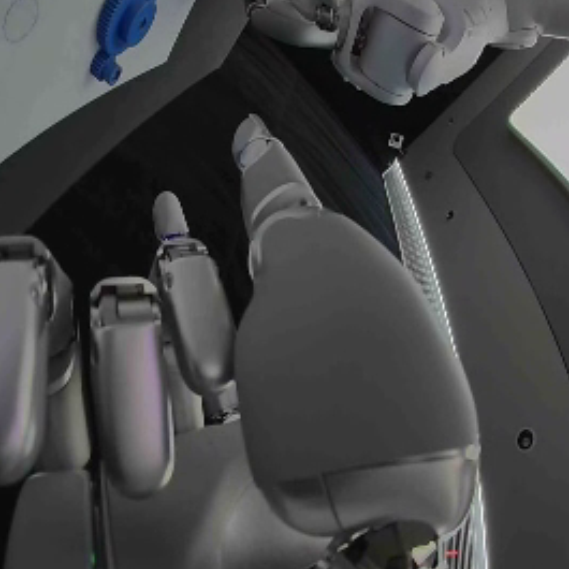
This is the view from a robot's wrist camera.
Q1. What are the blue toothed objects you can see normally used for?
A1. They are gears, which are normally used to pass turning motion from one part to another.

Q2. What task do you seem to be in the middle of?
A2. I seem to be reaching towards some parts on a white surface, perhaps to pick one up.

Q3. Which one is closer up, point (486, 265) or point (46, 39)? Answer in a sentence.
A3. Between point (486, 265) and point (46, 39), the lens is nearest to point (46, 39).

Q4. Tell me the distance from the viewpoint to the blue gear @ (127, 16). Measure in centimetres. A rough figure will do. Answer in a sentence.
A4. Measured from the camera, the blue gear @ (127, 16) is 15 centimetres away.

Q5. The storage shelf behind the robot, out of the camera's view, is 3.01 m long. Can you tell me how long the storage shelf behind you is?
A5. The storage shelf behind me is 3.01 m long.

Q6. Determine the distance from the blue gear @ (127, 16) to point (486, 265). Measure in centimetres. A rough figure will do. Answer in a sentence.
A6. From the blue gear @ (127, 16) to point (486, 265) it is 224 centimetres.

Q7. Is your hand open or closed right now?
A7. My hand looks open, with nothing held in it.

Q8. how far away is point (497, 119) from the camera in this shot
Measure in centimetres. A rough figure will do. Answer in a sentence.
A8. Measured from the camera, point (497, 119) is 212 centimetres away.

